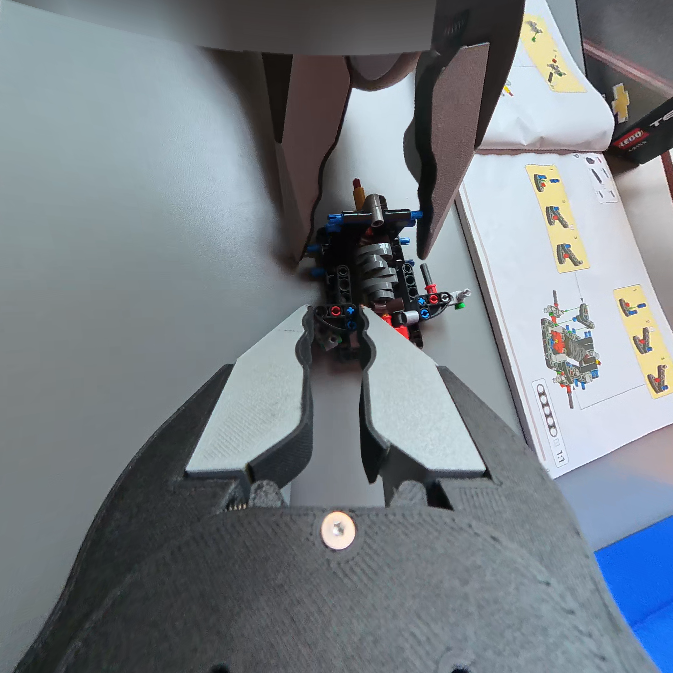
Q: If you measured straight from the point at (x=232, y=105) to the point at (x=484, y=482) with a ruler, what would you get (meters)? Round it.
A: Approx. 0.24 meters.
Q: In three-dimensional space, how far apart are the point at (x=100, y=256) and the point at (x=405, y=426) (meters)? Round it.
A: Approx. 0.18 meters.
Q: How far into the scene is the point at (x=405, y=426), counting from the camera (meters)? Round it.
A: Approx. 0.07 meters.
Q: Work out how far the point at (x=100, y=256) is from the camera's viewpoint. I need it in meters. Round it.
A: Approx. 0.15 meters.
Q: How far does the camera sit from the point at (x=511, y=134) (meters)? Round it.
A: Approx. 0.24 meters.
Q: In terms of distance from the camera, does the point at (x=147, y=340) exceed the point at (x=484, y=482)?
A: Yes.
